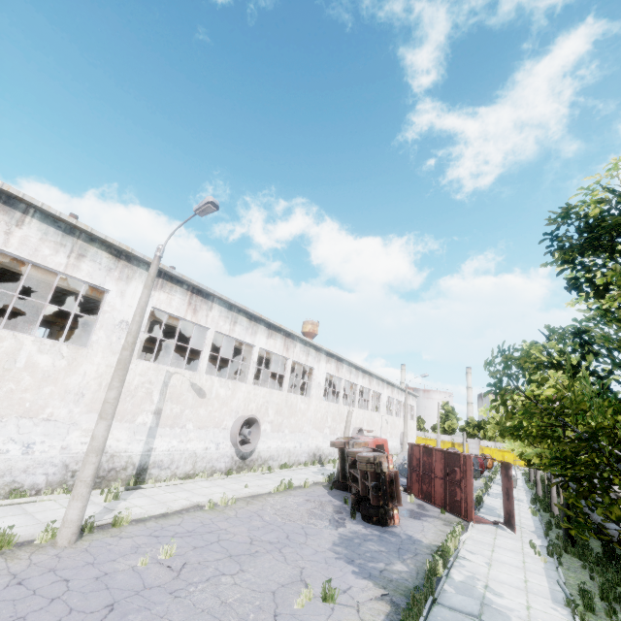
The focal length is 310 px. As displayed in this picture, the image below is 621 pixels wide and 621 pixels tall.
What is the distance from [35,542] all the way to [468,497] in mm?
17538

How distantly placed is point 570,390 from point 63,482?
15995 millimetres

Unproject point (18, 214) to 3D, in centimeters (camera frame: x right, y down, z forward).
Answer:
(-1051, -345, 1120)

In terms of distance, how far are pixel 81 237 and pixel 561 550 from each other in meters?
23.3

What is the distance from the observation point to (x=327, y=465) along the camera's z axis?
27234mm

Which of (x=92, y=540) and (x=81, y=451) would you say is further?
(x=81, y=451)

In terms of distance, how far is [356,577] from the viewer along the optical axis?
857 centimetres

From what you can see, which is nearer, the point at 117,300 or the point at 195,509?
the point at 195,509

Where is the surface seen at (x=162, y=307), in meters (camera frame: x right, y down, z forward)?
(-7.48, -0.17, 15.70)

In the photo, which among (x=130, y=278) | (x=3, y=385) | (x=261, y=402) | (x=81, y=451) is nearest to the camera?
(x=3, y=385)

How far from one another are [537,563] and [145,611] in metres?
13.3

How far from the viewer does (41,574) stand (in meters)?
6.77

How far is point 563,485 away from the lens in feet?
13.4

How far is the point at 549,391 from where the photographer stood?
193 inches

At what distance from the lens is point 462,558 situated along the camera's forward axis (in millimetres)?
10977

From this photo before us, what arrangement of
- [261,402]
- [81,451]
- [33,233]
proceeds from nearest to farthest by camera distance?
[33,233], [81,451], [261,402]

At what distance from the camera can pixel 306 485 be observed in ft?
59.5

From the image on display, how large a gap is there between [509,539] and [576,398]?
13.8 m

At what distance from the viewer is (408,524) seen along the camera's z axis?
14.0 meters

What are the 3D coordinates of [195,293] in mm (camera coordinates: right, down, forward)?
(-6452, -953, 17422)

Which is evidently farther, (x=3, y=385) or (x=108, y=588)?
(x=3, y=385)

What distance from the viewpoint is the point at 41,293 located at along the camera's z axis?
23.6 metres

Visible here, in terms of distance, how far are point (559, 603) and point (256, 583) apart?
8.56 metres
